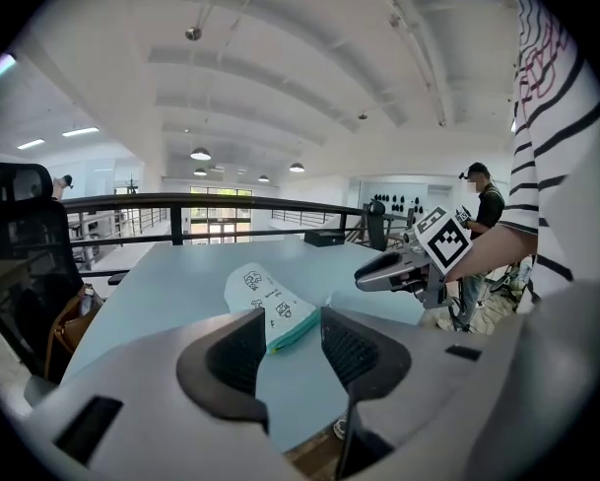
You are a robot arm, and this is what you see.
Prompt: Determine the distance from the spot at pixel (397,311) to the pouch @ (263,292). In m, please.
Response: 0.32

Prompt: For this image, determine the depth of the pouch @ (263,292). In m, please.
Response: 0.27

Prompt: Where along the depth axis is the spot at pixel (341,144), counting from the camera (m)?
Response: 4.79

